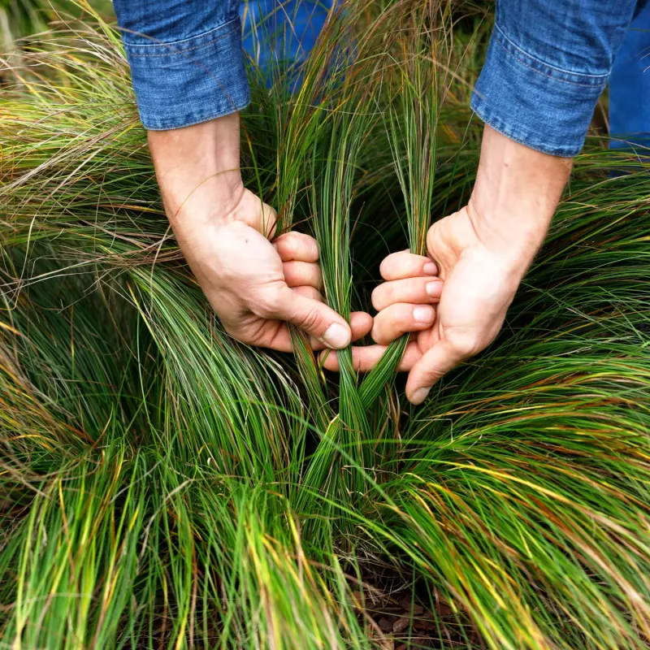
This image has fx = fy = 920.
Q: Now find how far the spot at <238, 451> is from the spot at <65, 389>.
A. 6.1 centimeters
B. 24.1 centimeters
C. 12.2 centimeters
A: B
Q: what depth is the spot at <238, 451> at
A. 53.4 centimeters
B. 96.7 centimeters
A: B
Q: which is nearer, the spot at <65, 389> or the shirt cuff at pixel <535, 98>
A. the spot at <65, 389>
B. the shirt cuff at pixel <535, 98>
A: B
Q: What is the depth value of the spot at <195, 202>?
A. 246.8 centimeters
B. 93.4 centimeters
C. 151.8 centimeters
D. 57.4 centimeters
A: B
